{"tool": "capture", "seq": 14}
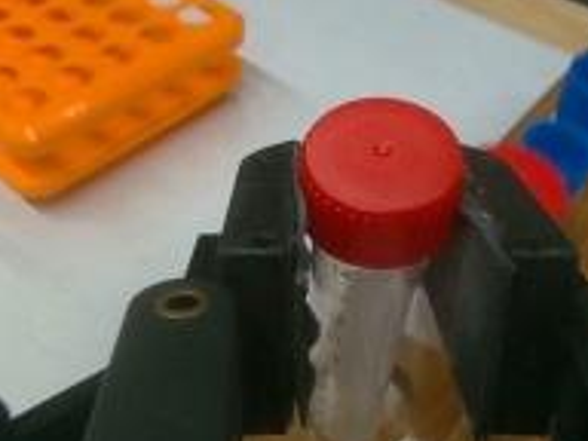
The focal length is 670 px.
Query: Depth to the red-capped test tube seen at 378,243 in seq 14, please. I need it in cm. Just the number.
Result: 8.4
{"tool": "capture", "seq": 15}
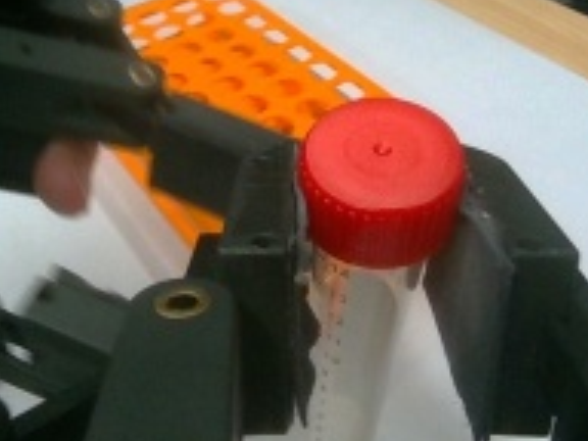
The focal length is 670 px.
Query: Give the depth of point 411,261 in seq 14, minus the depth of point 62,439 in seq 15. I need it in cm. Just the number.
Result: 2.1
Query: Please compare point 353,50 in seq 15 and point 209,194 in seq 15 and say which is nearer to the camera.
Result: point 209,194 in seq 15
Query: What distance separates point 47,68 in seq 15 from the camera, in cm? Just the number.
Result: 13.8
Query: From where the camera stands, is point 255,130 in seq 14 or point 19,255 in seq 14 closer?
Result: point 19,255 in seq 14
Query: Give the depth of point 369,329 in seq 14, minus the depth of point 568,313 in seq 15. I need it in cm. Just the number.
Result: 2.4
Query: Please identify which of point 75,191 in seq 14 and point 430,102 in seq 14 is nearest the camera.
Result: point 75,191 in seq 14
